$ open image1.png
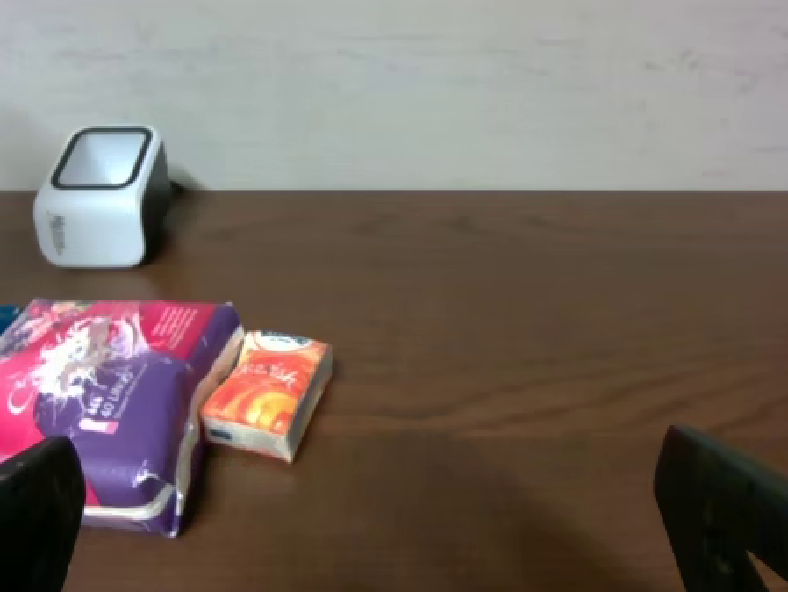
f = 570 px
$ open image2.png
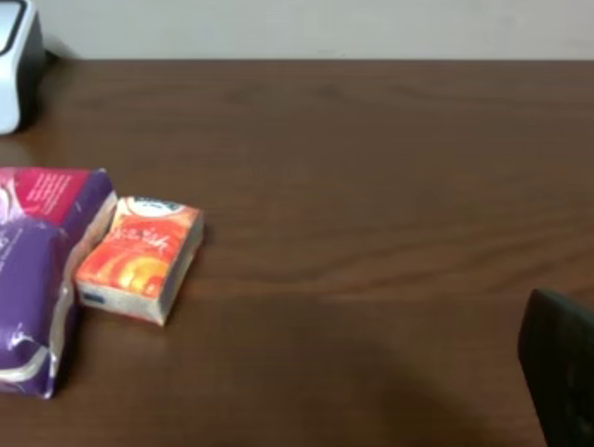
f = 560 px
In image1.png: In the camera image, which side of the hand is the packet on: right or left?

left

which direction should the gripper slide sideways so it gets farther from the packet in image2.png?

right

